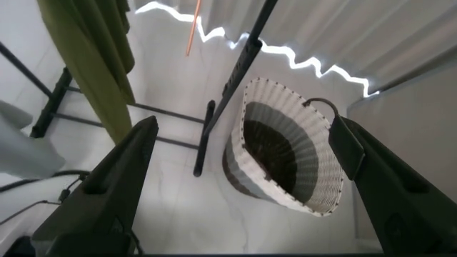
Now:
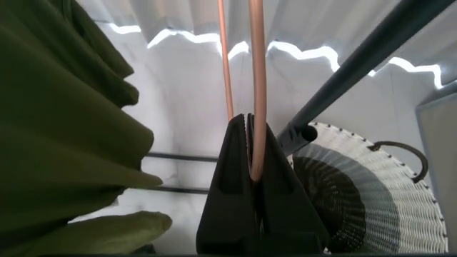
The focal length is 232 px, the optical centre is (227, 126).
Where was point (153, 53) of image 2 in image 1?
[140, 19]
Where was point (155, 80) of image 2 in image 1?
[137, 42]
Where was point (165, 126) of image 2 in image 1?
[141, 81]
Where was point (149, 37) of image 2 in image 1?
[138, 5]
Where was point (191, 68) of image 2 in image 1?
[172, 39]
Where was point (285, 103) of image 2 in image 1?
[248, 83]
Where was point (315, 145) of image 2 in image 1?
[266, 105]
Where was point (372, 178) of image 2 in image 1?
[304, 137]
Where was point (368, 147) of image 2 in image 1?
[302, 104]
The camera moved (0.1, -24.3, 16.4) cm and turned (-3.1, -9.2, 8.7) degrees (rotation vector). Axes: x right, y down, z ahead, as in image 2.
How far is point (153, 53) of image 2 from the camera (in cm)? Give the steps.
In image 1: (140, 19)
Lens distortion: small
Without the rotation = (140, 19) rotated by (3.1, 9.2, -8.7) degrees = (163, 21)
Shift in y = 21 − 53 = -32 px
Pixels from centre = 21 − 126 = -105 px
Depth = (focal length × move down − pixels from centre × move ahead) / shift = (232 × (-24.3) − (-105) × 16.4) / (-32) = (-5637.6 − (-1722)) / (-32) = -3915.6 / (-32) = 122.4 cm
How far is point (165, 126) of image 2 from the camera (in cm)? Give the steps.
In image 1: (141, 81)
Lens distortion: small
Without the rotation = (141, 81) rotated by (3.1, 9.2, -8.7) degrees = (174, 81)
Shift in y = 81 − 126 = -45 px
Pixels from centre = 81 − 126 = -45 px
Depth = (focal length × move down − pixels from centre × move ahead) / shift = (232 × (-24.3) − (-45) × 16.4) / (-45) = (-5637.6 − (-738)) / (-45) = -4899.6 / (-45) = 108.9 cm
